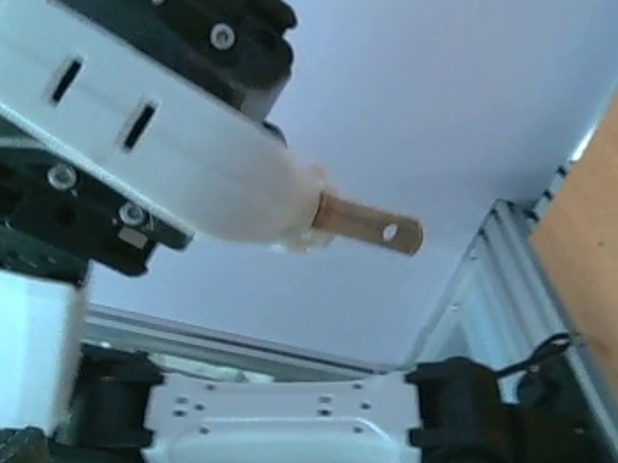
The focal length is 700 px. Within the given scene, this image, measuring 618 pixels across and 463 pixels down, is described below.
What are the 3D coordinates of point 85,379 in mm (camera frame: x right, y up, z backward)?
(-163, -108, -514)

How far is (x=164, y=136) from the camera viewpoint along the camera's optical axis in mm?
91

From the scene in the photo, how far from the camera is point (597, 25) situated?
658 mm

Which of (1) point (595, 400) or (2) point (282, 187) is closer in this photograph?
(2) point (282, 187)

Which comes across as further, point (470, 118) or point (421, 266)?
point (421, 266)

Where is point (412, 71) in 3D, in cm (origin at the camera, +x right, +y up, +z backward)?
(10.4, 16.0, -68.4)

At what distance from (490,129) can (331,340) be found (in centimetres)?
34.3

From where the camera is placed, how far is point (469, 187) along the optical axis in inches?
30.38

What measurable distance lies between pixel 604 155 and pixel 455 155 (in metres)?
0.173

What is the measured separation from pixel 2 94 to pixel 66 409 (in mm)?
408

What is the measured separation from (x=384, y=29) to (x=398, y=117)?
0.319 ft

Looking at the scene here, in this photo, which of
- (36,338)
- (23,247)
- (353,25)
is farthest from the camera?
(353,25)

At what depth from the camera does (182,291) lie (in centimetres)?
82.6

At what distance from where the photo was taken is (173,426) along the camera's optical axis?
0.495 metres

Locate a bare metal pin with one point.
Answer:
[368,226]

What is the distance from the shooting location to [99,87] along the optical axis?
9.4 cm

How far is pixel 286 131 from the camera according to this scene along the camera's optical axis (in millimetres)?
718

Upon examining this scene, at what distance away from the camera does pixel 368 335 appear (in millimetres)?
896
